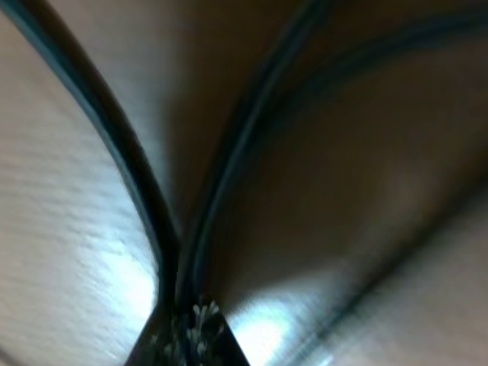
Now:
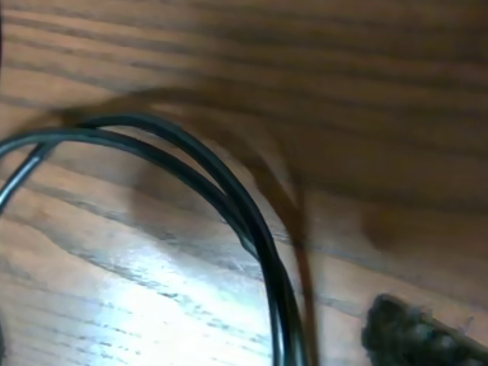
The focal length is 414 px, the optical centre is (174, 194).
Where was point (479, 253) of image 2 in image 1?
out of view
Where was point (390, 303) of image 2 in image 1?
on the gripper
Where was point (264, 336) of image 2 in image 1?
out of view
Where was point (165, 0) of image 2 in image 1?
out of view
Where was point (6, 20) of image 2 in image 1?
out of view
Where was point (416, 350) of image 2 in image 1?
on the gripper
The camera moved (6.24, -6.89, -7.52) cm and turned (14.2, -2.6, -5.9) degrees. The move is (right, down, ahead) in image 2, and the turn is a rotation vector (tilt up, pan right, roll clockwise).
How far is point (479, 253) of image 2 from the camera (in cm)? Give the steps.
In image 1: out of view, so can't triangulate
Depth by eye ~ 11.0 cm
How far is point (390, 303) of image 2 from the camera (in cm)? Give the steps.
In image 1: it moves with the camera, so can't triangulate
Depth by eye ~ 9.0 cm
